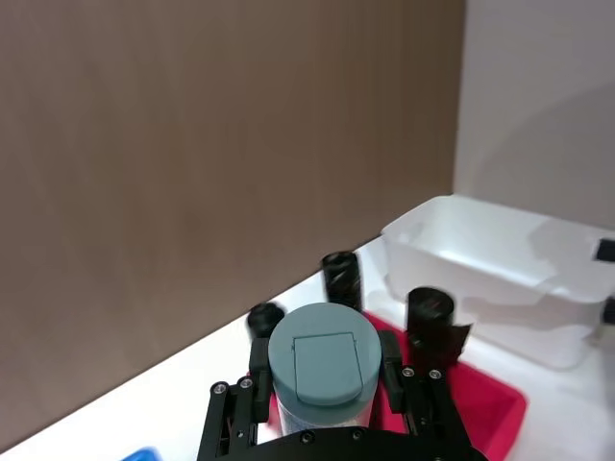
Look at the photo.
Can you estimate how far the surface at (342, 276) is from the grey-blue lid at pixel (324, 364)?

26.3 centimeters.

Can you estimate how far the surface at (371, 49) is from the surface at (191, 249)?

44.8 centimeters.

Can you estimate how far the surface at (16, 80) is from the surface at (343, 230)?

53.4 centimeters.

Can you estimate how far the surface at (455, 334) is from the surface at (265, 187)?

35.3 centimeters.

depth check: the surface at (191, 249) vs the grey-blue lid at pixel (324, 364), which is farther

The surface at (191, 249).

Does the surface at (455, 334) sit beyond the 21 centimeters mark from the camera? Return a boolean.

True

